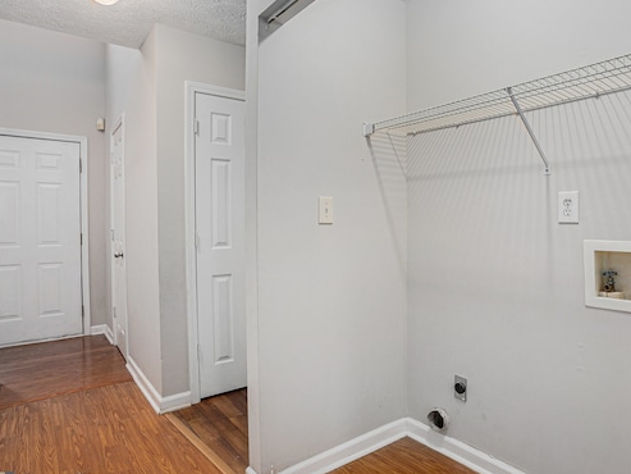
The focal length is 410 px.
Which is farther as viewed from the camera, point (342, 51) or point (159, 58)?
point (159, 58)

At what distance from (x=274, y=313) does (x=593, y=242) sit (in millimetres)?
1299

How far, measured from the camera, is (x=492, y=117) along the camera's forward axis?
177 cm

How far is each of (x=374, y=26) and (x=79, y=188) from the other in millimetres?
3688

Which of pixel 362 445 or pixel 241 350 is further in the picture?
pixel 241 350

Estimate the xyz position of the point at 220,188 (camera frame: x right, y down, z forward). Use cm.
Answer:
(-64, -33, 286)

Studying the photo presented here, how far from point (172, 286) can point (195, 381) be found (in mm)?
648

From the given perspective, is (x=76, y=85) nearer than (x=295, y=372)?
No

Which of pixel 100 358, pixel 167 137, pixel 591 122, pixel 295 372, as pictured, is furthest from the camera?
pixel 100 358

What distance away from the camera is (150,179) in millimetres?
2766

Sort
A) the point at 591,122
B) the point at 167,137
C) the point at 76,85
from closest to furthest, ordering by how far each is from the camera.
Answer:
the point at 591,122
the point at 167,137
the point at 76,85

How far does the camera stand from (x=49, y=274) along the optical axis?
4365mm

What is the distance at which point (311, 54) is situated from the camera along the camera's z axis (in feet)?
6.22

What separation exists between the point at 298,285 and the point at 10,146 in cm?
381

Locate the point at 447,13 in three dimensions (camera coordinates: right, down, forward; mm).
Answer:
(658, -1112, 1970)

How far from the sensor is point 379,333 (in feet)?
7.06

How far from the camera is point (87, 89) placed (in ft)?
14.7

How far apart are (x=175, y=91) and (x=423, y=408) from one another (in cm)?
240

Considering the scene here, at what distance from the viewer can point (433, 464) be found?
195 cm

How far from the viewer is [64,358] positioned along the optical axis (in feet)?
12.4

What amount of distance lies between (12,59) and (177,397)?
3.73 metres

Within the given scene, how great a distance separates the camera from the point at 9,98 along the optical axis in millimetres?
4135

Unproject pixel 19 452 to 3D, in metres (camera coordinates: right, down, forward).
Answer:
(-1.49, 1.09, 2.22)
